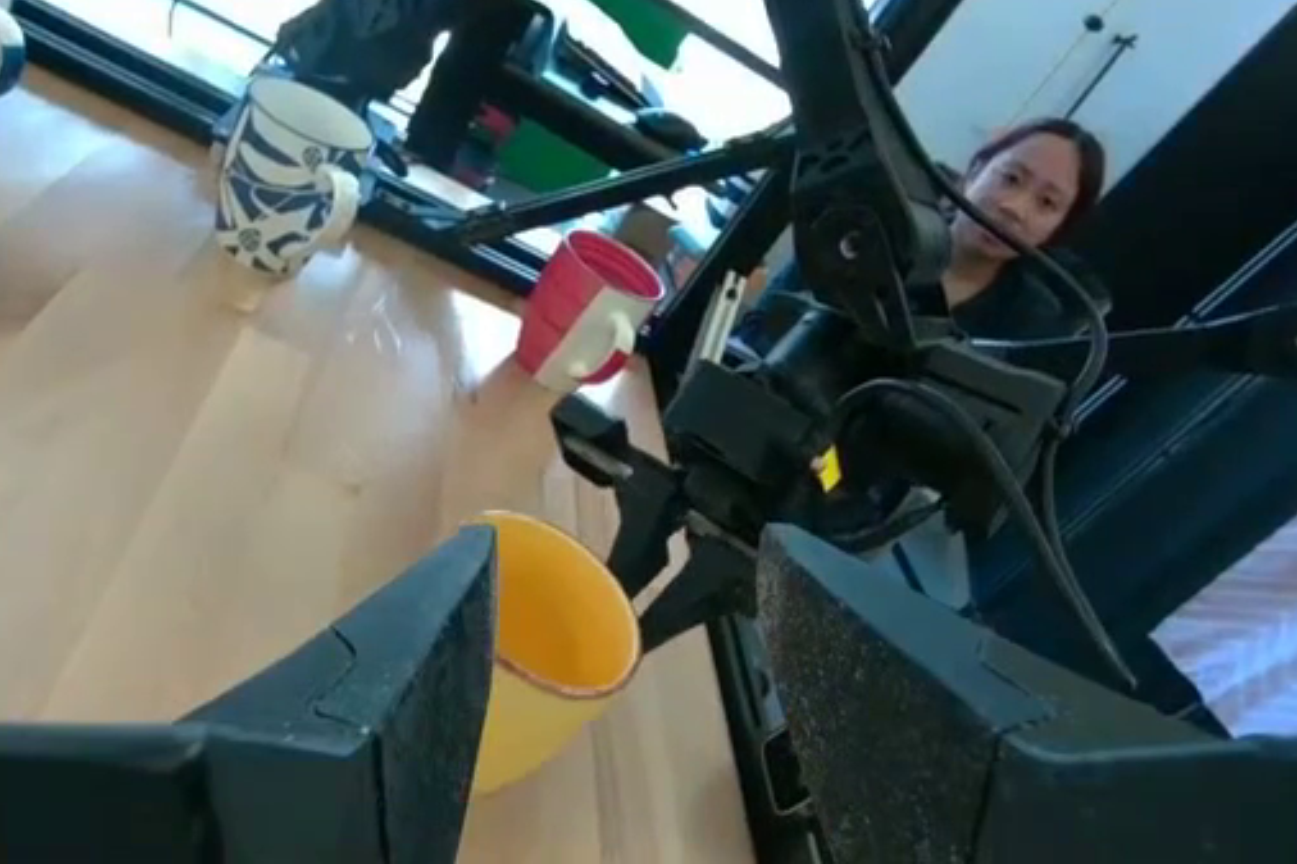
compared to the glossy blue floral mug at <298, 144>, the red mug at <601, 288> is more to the right in this shot.
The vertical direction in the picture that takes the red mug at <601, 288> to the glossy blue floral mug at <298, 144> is up.
